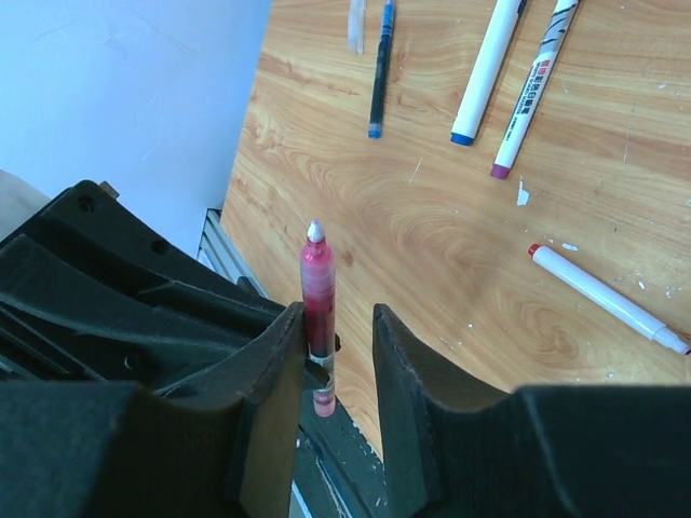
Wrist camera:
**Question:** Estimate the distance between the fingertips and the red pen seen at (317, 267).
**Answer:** Around 4.2 cm.

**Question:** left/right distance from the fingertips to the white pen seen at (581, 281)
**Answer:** Right 12.5 cm.

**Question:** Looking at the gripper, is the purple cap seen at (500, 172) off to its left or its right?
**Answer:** Right.

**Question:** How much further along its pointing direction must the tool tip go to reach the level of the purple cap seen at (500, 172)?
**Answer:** Around 11.9 cm.

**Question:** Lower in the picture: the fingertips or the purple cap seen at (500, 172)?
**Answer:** The fingertips.

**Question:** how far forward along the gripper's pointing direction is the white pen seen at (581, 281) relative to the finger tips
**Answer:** Around 4.4 cm.

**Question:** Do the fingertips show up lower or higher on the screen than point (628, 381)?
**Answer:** Higher.

